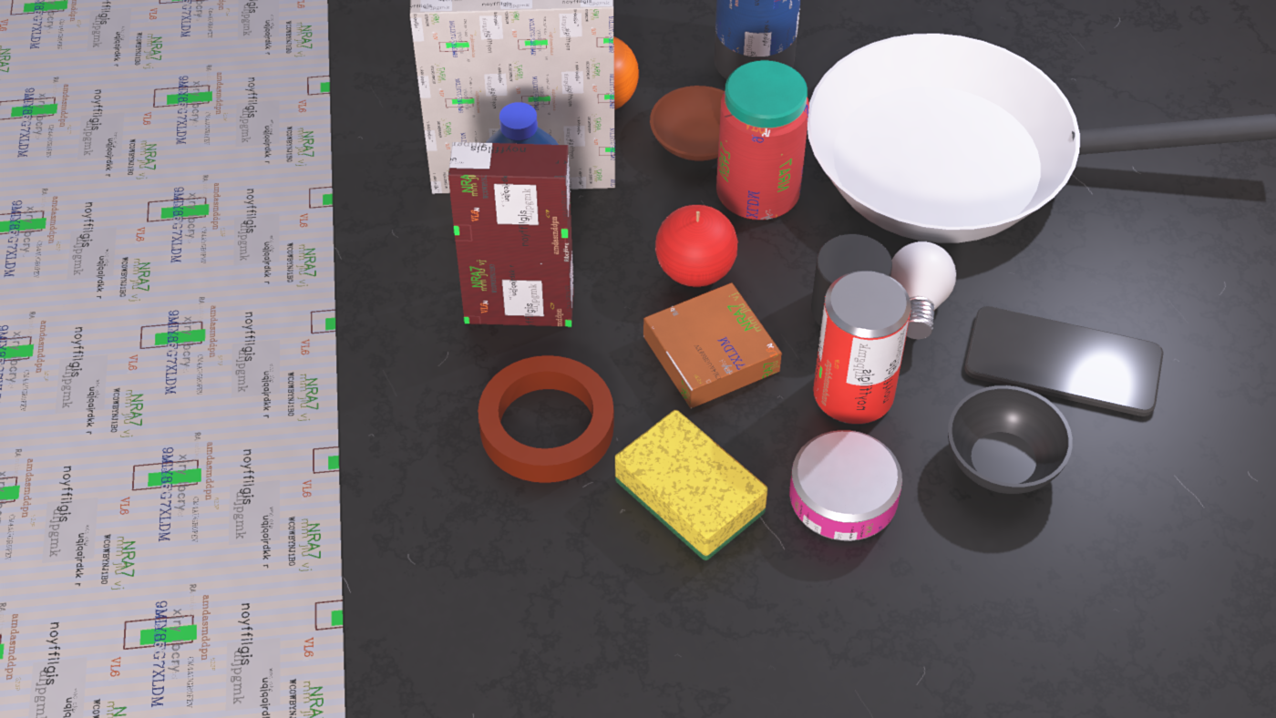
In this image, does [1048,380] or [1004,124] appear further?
[1004,124]

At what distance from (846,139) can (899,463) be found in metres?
0.352

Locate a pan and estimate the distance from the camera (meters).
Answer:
(966, 136), 1.703 meters

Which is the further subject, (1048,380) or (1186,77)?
(1186,77)

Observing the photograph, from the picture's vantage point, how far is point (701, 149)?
1.691 m

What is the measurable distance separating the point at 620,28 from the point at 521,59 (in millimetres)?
275

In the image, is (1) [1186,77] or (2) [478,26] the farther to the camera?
(1) [1186,77]

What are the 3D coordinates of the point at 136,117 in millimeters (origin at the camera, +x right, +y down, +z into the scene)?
(-770, -371, 2871)

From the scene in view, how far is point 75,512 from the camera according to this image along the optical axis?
2436mm

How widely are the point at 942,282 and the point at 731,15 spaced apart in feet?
1.079

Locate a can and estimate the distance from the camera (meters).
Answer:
(860, 346), 1.427 meters

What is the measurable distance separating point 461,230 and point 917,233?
15.84 inches

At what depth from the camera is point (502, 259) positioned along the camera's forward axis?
59.25 inches

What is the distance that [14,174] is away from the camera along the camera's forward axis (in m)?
2.798

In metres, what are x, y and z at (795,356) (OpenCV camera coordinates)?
(0.131, -0.002, 1.554)

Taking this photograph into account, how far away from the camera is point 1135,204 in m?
1.658

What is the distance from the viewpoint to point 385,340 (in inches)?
61.54

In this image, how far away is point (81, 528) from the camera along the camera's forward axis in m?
2.422

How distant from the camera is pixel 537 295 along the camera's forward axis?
1540 millimetres
